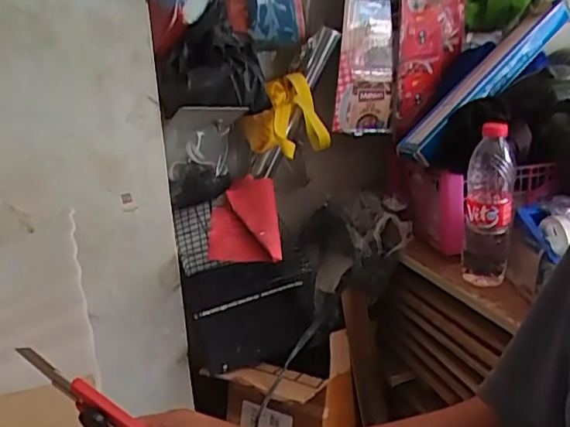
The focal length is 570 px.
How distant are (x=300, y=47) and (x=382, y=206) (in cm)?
27.7

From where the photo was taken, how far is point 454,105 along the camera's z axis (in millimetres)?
895

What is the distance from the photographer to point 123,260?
83.2 centimetres

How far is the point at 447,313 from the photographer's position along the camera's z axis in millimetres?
849

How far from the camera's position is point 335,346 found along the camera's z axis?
90.0cm

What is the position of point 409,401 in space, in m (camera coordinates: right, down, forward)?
(0.214, 0.325, 0.991)

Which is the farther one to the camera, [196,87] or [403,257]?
[403,257]

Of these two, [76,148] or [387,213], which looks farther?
[387,213]

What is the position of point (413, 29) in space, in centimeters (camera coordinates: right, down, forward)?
(20.2, -28.9, 90.1)

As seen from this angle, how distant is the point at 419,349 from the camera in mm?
940

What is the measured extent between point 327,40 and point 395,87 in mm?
142

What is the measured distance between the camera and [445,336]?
34.18 inches

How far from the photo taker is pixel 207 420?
415mm

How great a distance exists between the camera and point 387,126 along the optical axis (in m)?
0.958

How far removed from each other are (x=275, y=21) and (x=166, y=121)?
212 mm

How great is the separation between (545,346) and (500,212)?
1.399 feet

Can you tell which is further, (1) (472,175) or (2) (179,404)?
(2) (179,404)

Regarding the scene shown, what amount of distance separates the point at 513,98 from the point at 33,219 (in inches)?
27.26

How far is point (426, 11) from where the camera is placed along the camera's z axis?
902mm

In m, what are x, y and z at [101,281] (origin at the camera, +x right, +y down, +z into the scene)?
(-0.267, 0.100, 0.839)

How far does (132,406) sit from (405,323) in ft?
1.527
